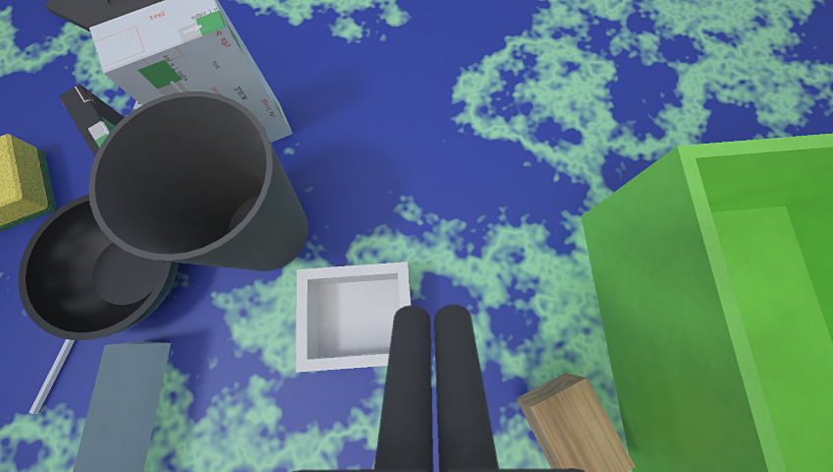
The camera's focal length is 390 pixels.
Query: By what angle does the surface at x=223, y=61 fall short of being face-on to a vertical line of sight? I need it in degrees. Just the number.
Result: 90
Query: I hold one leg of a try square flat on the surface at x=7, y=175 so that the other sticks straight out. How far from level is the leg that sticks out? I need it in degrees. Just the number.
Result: 89
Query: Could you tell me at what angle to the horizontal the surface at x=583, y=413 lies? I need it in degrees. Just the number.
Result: 0
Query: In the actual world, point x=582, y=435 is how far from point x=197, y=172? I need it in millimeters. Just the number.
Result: 293
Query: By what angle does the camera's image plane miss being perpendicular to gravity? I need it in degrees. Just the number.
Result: 15
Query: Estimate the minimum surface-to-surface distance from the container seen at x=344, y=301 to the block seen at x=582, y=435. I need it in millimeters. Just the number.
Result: 76
